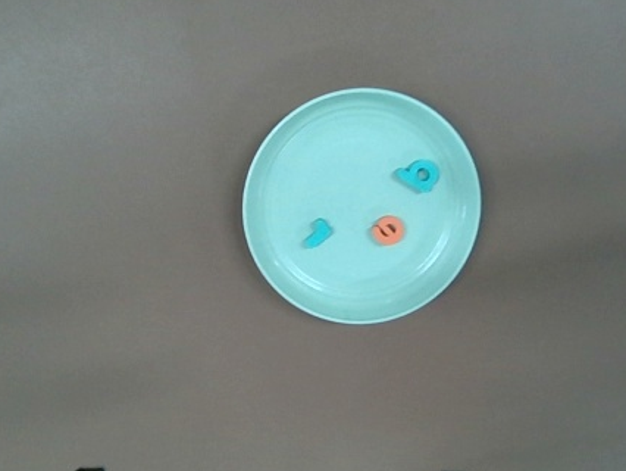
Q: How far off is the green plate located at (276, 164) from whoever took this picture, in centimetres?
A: 48.4 cm
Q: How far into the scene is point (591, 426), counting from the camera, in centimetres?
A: 54.9 cm
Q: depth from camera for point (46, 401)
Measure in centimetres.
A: 54.5 cm
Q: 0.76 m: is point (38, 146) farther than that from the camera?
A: no
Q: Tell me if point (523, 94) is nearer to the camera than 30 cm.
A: no
